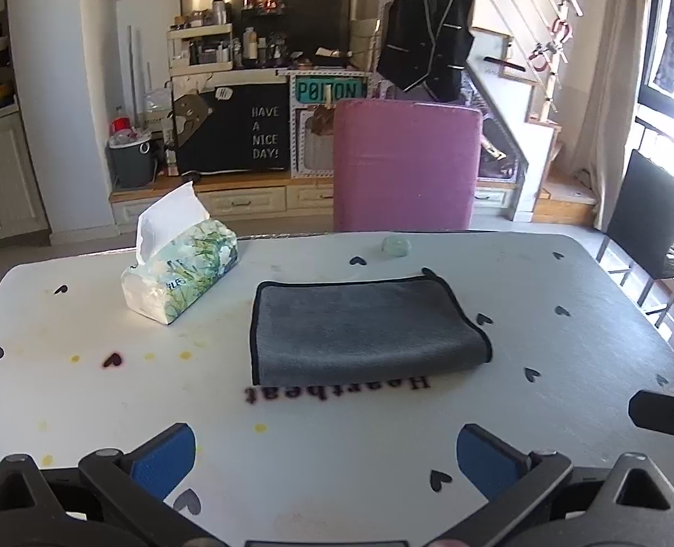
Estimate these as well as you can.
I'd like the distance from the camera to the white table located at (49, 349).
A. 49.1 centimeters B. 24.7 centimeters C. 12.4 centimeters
A. 49.1 centimeters

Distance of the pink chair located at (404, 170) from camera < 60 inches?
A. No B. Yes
A. No

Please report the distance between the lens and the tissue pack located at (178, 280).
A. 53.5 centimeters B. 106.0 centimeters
A. 53.5 centimeters

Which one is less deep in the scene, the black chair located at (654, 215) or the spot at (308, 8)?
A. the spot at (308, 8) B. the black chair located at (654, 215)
B. the black chair located at (654, 215)

